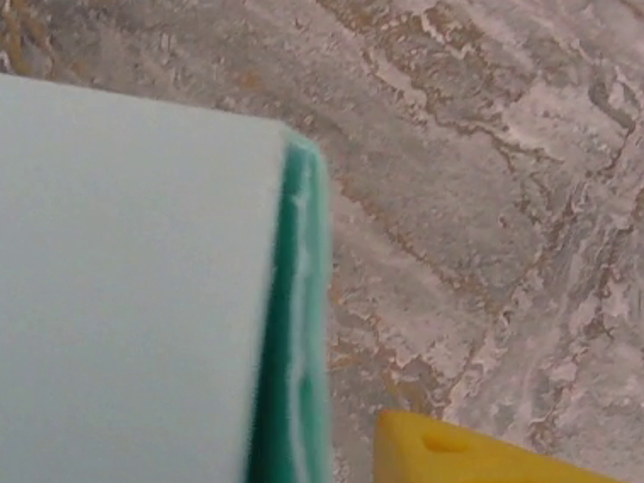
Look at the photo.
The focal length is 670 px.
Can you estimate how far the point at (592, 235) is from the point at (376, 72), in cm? 10
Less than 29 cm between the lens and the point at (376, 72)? yes
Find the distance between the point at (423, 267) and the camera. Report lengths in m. 0.23
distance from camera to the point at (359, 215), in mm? 226
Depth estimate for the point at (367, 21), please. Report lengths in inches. 9
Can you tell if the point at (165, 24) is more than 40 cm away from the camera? no
